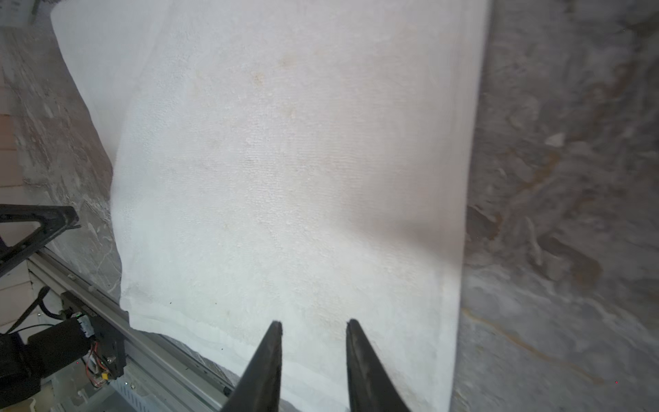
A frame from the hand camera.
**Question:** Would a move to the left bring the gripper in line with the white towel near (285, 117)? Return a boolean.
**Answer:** true

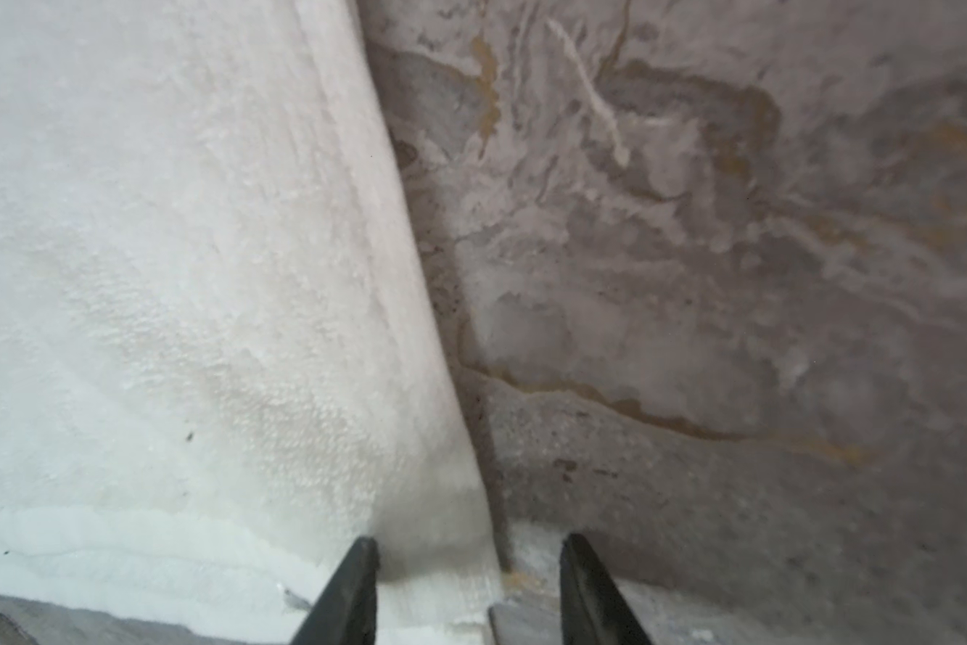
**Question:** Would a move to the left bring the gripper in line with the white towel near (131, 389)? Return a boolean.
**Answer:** true

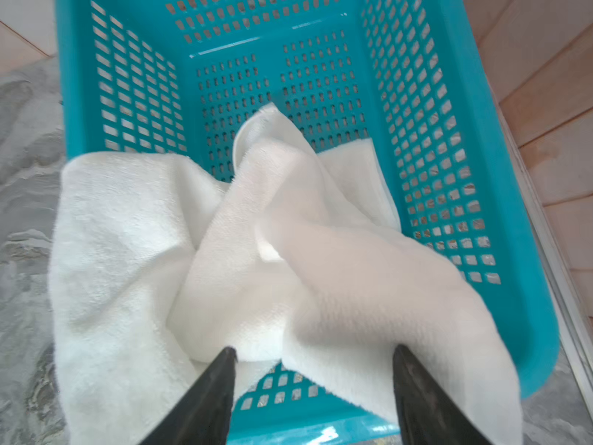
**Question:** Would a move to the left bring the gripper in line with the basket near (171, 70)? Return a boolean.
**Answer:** true

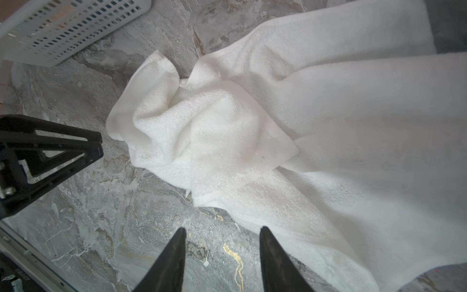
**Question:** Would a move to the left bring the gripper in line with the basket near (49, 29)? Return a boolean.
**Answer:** true

